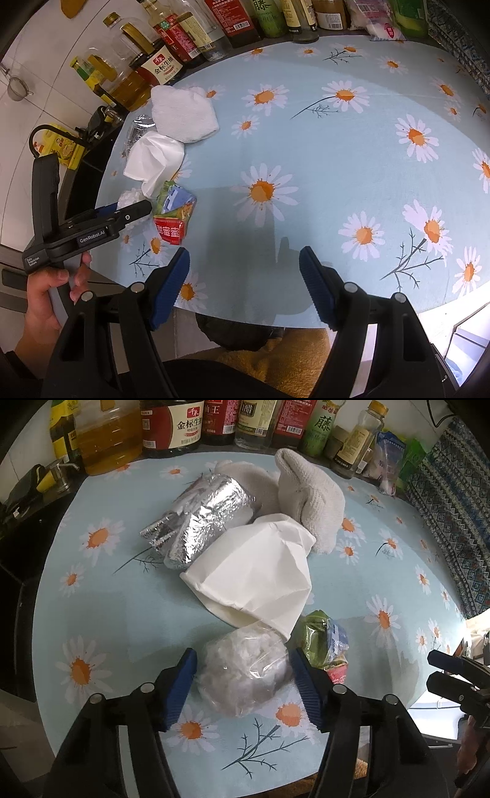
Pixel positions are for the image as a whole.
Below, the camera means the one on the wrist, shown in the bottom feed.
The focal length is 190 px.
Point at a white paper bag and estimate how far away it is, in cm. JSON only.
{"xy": [257, 581], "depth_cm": 12.3}
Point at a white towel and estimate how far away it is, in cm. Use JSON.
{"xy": [309, 494], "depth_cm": 11.2}
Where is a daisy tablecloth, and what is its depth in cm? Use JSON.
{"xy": [101, 596], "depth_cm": 12.9}
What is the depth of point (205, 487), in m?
0.108
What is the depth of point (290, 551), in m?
0.120
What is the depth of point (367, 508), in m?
0.254
